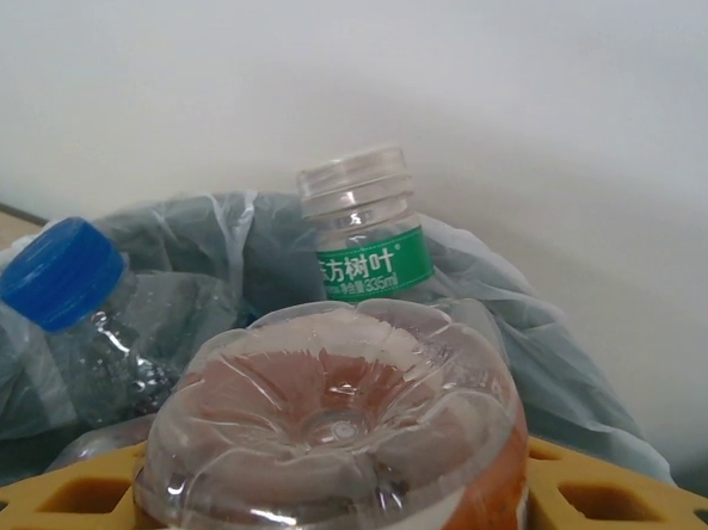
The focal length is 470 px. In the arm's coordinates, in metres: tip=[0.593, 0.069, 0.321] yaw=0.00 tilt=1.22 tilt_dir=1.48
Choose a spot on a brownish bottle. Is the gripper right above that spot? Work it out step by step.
Brownish bottle: pixel (325, 443)
Spot straight below the gripper: (349, 453)
Gap right in the image ~ -0.009 m
Gap up in the image ~ -0.010 m (measured in the arm's xy plane; from this camera angle, the point appears above the landing spot)
Image right, in the arm's axes = (cos(yaw), sin(yaw)) = (cos(0.00), sin(0.00)) = (1.000, 0.000)
Image up, in the arm's axes = (-sin(yaw), cos(yaw)) = (0.000, 1.000)
Move = gap right * image right + gap up * image up = -0.009 * (1.000, 0.000) + (-0.010) * (0.000, 1.000) = (-0.009, -0.010) m
Goal = tip + move = (0.593, 0.069) + (-0.009, -0.010) = (0.584, 0.059) m
Distance to move = sqrt((-0.009)**2 + (-0.010)**2) = 0.013 m
Lined up (within 0.02 m)? 0.013 < 0.02, so yes
